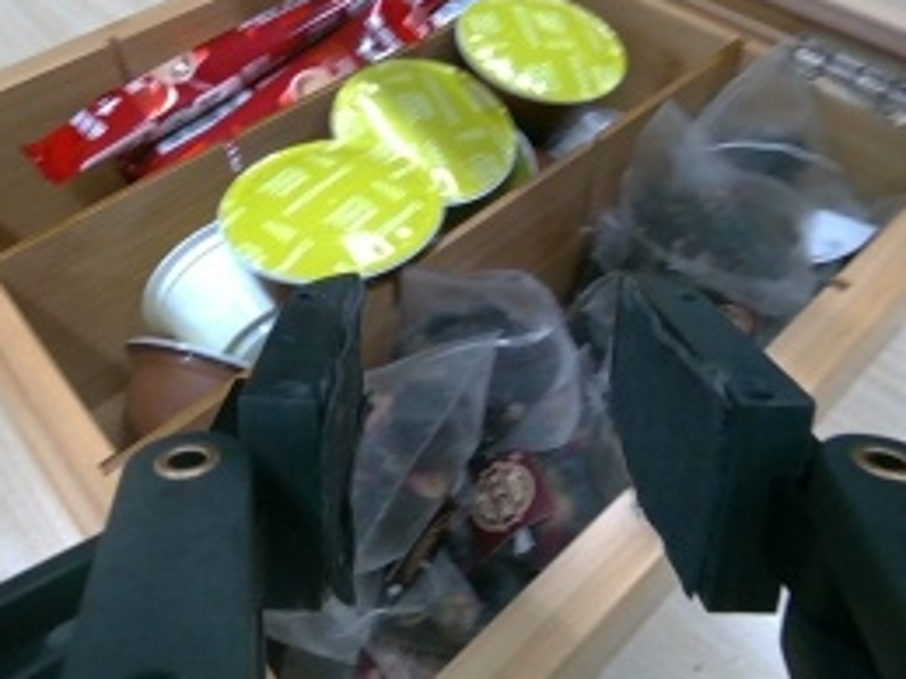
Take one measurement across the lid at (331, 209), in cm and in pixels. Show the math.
Real size ≈ 5.2 cm
Endpoints: (218, 221), (437, 198)
Size in the image = √((437 - 218)² + (221 - 198)²) = 220 px
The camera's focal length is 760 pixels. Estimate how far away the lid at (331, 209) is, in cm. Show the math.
Depth = focal length × real size / size in the image = 760 × 5.2 / 220 = 18.0 cm
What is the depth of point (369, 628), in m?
0.154
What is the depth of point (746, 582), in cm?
7.1
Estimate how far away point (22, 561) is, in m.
0.208
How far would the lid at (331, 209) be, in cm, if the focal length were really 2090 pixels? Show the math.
Depth = focal length × real size / size in the image = 2090 × 5.2 / 220 = 49.4 cm
